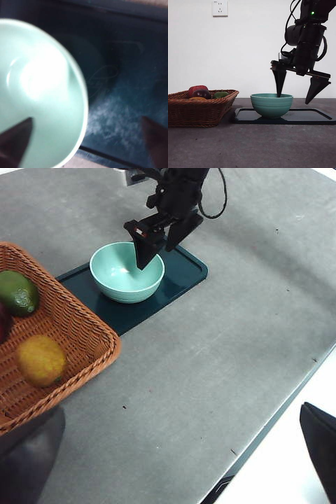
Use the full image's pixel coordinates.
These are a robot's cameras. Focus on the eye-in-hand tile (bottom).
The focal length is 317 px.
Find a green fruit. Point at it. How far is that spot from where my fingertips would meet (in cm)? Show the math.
Where the fingertips would meet: at (186, 412), depth: about 12.3 cm
Green fruit: at (15, 293), depth: about 45.2 cm
Forward = object depth - fingertip depth = 45.2 - 12.3 = 32.9 cm
Right of the fingertips: about -23.9 cm
Down from the fingertips: about -9.1 cm
Total distance = sqrt(forward^2 + right^2 + down^2) = sqrt(32.9^2 + (-23.9)^2 + (-9.1)^2) = 41.7 cm
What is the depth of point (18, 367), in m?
0.412
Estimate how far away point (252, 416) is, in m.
0.452
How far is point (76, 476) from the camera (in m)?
0.377
